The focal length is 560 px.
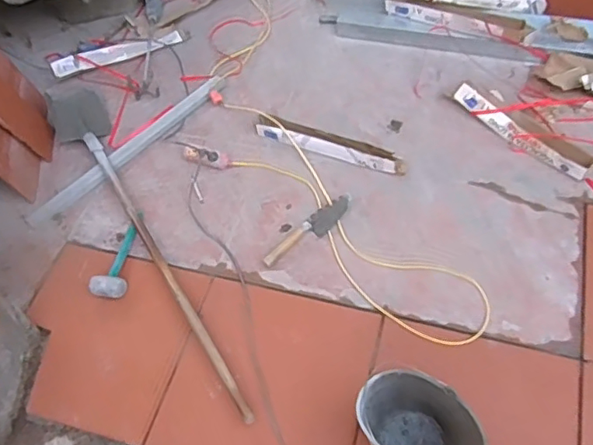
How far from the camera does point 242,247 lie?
174.0cm

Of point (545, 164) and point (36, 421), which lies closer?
point (36, 421)

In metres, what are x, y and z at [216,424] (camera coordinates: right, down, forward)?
(-0.204, 0.513, 1.427)

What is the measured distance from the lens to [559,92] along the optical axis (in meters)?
1.992

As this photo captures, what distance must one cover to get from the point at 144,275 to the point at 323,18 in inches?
52.51

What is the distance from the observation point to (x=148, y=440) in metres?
1.445

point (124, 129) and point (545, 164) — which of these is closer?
point (545, 164)

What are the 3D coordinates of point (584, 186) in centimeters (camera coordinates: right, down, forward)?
(90.5, -11.3, 176.0)

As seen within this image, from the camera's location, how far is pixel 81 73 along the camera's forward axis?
7.408 ft

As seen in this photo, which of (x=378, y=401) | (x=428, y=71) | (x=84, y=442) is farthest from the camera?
(x=428, y=71)

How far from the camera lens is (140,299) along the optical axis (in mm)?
1620

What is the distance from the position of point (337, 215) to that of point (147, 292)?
62.0cm

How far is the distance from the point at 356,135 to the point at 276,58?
0.556m

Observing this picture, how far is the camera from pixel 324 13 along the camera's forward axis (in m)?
2.345

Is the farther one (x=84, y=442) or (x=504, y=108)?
(x=504, y=108)

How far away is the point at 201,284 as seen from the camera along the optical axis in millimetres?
1657

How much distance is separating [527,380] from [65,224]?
148.2 cm

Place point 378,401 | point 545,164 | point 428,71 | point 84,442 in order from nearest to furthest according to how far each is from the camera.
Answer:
point 378,401, point 84,442, point 545,164, point 428,71

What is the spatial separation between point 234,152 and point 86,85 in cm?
74.7

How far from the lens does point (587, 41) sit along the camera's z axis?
2.084 metres

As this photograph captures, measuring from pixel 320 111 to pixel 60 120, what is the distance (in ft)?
3.152

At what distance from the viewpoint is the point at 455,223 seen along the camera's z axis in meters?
1.740

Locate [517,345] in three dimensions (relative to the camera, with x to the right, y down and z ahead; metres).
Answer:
(0.594, 0.332, 1.510)
